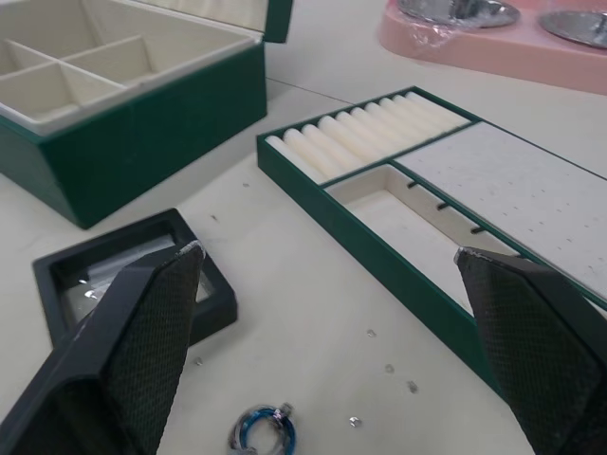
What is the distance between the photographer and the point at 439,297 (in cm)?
15.9

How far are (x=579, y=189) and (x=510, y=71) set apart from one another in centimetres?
22.9

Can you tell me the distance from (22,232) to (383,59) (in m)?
0.376

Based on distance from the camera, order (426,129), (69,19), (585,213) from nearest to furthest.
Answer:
1. (585,213)
2. (426,129)
3. (69,19)

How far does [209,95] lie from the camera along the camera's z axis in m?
0.242

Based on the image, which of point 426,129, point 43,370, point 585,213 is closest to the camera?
point 43,370

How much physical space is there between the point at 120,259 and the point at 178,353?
0.118 meters

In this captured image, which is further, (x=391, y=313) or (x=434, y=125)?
(x=434, y=125)

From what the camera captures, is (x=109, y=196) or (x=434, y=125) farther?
(x=434, y=125)

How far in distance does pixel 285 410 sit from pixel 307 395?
0.41 inches

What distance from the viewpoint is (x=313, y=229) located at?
0.215 metres

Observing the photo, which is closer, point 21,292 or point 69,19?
point 21,292

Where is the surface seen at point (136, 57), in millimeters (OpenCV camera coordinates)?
(-151, -156, 333)

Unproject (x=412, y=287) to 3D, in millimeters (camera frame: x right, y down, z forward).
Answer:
(51, 28, 171)

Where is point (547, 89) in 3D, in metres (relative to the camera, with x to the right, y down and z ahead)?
(0.251, -0.141, 0.370)

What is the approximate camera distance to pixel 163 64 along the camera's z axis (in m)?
0.339

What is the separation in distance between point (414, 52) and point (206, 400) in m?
0.414

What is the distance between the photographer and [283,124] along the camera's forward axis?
11.76 inches

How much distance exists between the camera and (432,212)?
0.209m

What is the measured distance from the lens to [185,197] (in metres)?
0.231

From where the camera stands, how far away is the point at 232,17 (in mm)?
300

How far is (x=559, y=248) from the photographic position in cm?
17.9

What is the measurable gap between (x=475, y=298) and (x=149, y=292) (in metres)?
0.076
